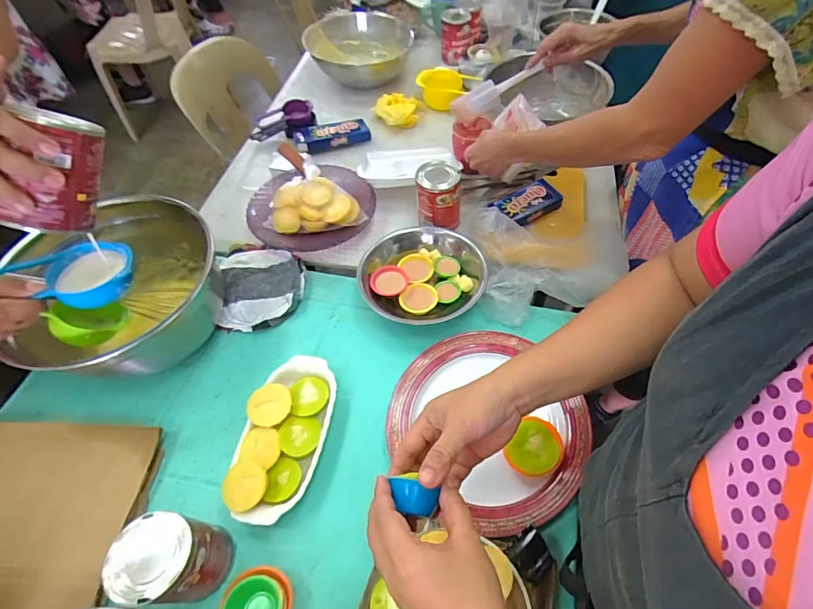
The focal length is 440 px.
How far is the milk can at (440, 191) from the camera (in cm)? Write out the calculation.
Edge pixels: (438, 161), (437, 227)
Actual span ≈ 11.1 cm
Span in the image = √((438 − 437)² + (227 − 161)²) = 66 px
Depth = focal length × actual span / span in the image = 440 × 11.1 / 66 = 74.0 cm
